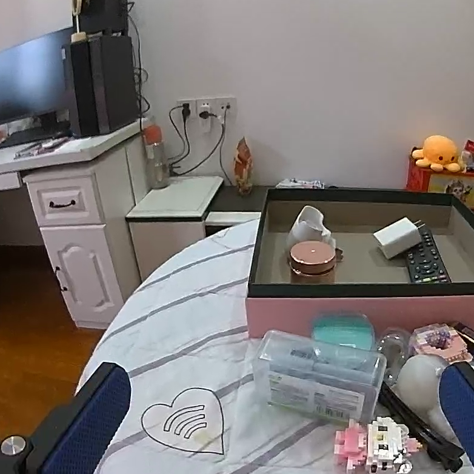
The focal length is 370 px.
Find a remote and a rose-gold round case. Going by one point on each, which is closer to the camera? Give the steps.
Remote: at (424, 257), depth ≈ 42.4 cm
Rose-gold round case: at (311, 259), depth ≈ 35.6 cm
Compare the depths: 35.6 < 42.4
Answer: rose-gold round case
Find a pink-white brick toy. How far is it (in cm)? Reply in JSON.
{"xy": [379, 446], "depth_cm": 21.4}
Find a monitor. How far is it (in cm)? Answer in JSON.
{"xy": [29, 82], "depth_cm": 123.2}
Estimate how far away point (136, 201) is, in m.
1.372
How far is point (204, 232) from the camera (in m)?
1.310
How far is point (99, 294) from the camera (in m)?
1.286
